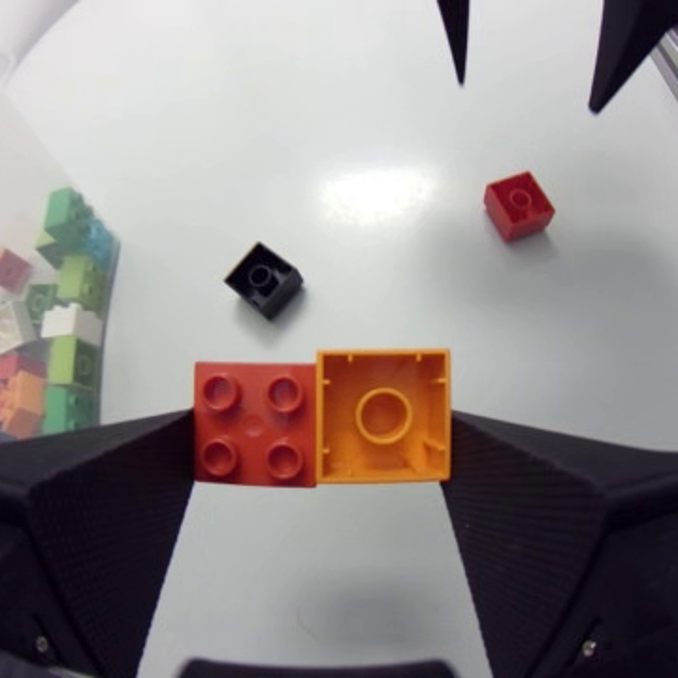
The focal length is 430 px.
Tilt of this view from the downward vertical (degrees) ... 18
